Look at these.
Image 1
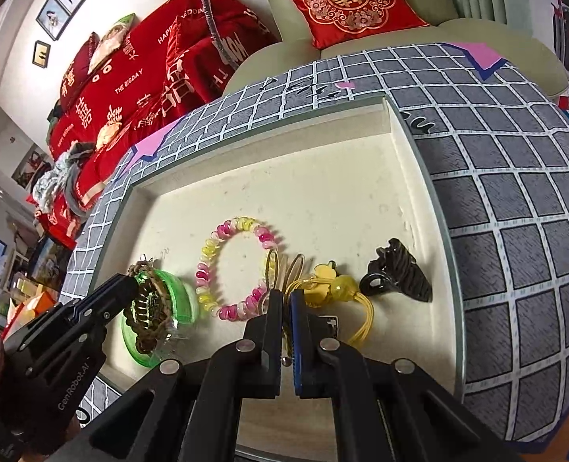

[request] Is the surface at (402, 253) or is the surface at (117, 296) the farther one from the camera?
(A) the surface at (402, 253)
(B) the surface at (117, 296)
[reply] B
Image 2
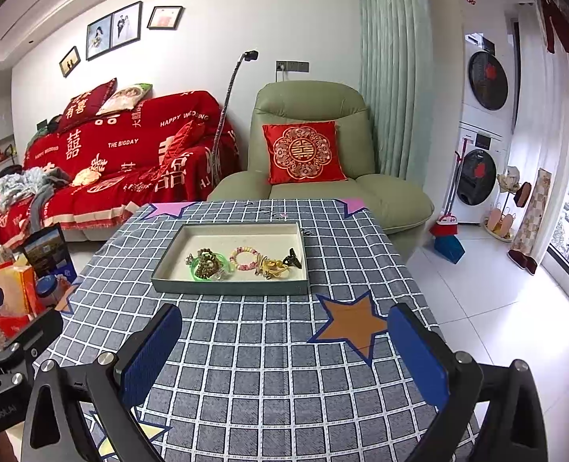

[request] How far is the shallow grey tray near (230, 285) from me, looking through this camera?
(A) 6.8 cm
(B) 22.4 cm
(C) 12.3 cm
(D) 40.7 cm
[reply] D
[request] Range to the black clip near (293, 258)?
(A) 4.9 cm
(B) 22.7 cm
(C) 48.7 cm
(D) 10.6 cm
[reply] C
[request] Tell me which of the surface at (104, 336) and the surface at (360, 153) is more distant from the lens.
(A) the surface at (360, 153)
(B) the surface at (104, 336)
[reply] A
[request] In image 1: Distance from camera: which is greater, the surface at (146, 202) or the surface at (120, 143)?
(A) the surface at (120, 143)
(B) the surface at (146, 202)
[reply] A
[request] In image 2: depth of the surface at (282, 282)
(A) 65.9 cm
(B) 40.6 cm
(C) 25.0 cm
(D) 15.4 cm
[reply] B
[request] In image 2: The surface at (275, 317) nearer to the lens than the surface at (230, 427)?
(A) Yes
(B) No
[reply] B
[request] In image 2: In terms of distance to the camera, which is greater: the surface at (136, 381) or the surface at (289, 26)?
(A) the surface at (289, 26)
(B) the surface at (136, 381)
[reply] A
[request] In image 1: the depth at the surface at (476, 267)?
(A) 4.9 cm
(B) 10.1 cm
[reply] B
